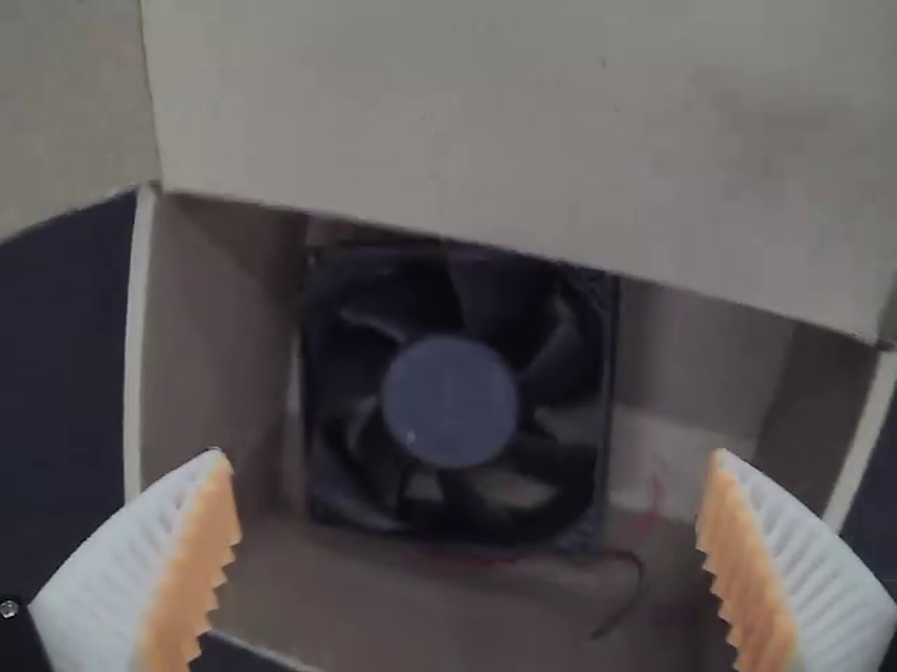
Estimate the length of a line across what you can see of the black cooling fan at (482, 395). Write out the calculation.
Actual span ≈ 9.7 cm
Edge pixels: (306, 386), (610, 402)
Span in the image = √((610 − 306)² + (402 − 386)²) = 304 px
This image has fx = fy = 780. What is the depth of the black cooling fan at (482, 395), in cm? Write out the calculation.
Depth = focal length × actual span ÷ span in the image = 780 × 9.7 ÷ 304 = 24.9 cm
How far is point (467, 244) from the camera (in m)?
0.22
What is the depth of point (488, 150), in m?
0.14
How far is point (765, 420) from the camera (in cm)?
23.2
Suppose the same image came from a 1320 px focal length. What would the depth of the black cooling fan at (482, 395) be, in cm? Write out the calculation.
Depth = focal length × actual span ÷ span in the image = 1320 × 9.7 ÷ 304 = 42.1 cm
